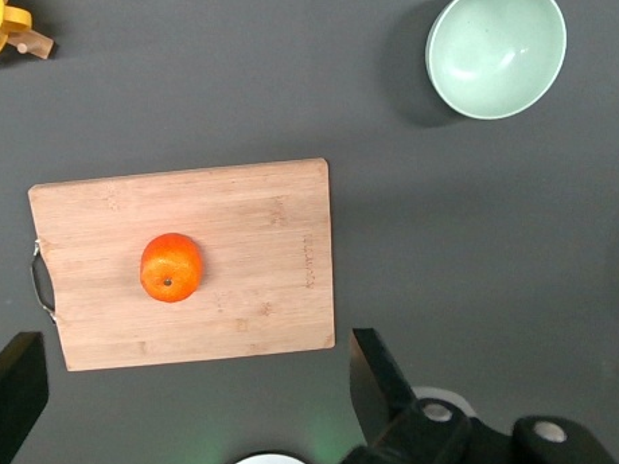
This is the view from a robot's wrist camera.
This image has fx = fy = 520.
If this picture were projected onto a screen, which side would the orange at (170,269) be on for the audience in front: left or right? left
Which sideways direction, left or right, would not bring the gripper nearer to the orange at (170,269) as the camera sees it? right
